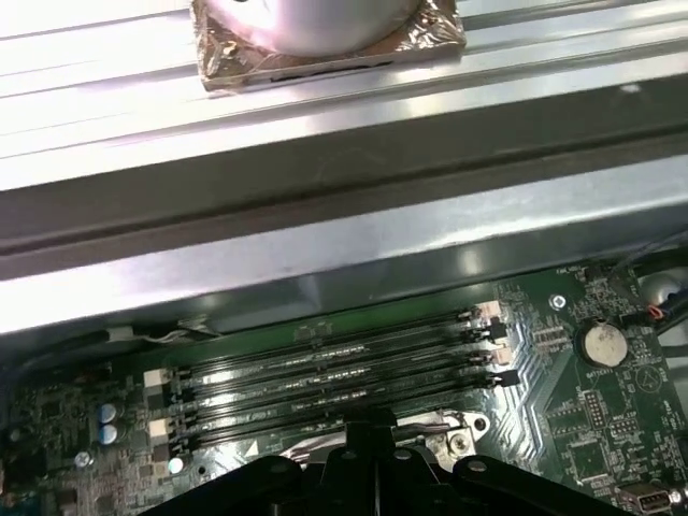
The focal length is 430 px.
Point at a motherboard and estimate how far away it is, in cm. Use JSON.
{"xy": [545, 359], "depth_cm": 20.3}
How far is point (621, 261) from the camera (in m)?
0.212
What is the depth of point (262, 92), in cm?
25.4
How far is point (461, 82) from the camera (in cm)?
25.9
